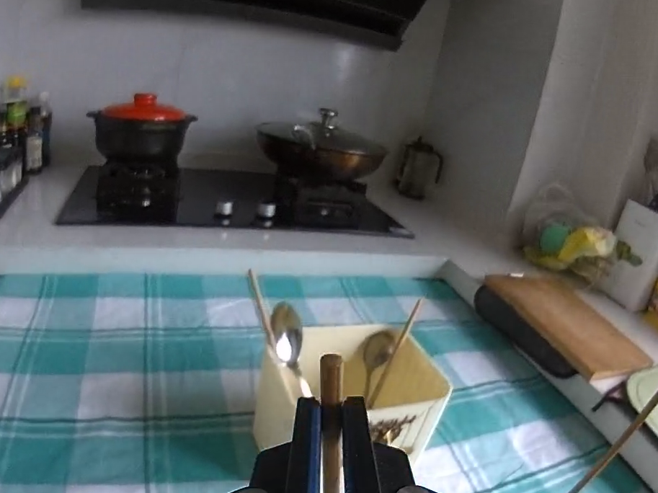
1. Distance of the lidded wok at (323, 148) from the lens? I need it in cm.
88.9
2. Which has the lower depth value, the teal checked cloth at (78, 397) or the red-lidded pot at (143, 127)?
teal checked cloth
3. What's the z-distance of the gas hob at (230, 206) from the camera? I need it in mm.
850
